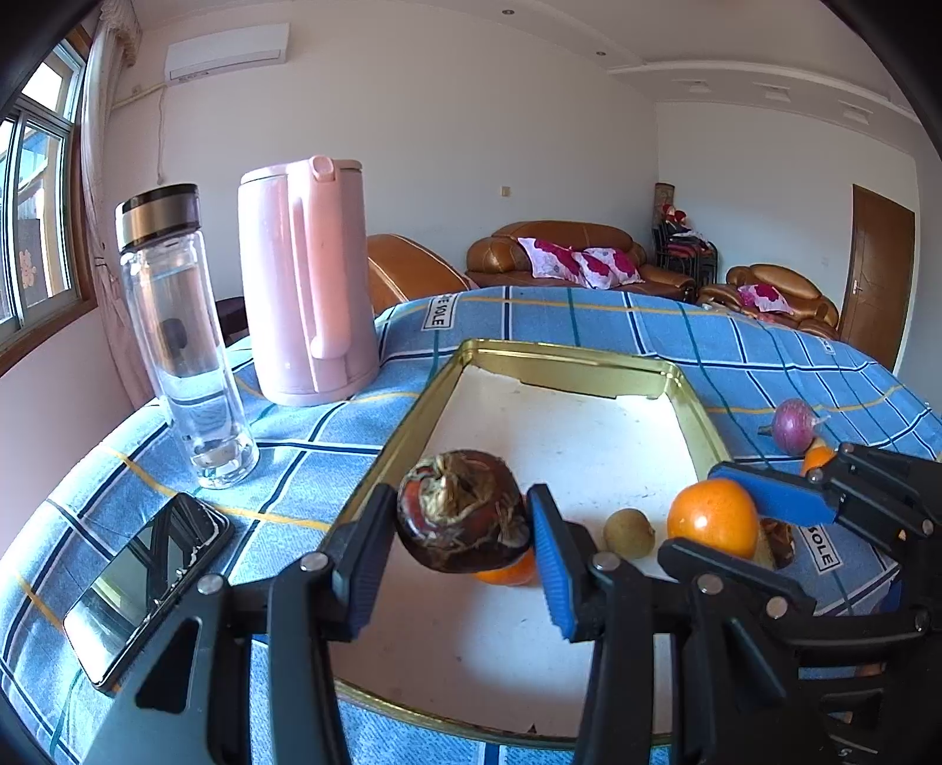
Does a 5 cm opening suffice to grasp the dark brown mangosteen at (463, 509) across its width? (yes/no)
yes
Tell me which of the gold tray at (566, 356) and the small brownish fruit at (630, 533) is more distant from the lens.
the gold tray
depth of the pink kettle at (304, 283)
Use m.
roughly 0.251 m
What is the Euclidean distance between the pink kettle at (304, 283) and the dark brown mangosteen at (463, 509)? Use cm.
roughly 23.1 cm
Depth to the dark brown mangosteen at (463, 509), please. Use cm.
roughly 10.0 cm
